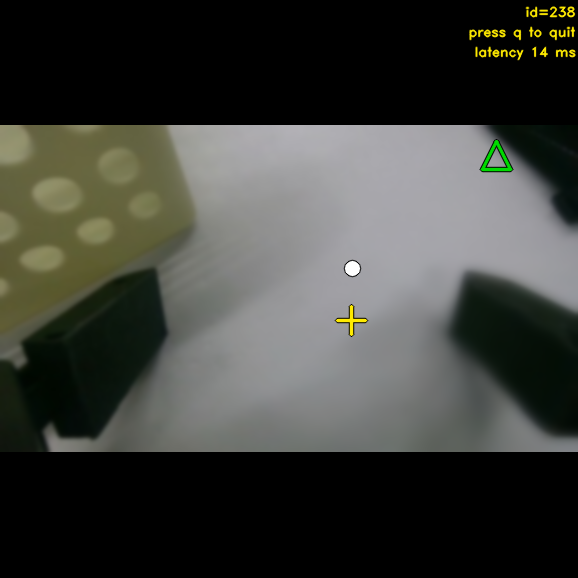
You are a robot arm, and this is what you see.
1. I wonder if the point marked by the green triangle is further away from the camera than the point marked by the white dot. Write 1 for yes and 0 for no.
1
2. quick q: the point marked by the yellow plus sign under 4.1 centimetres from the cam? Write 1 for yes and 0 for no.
0
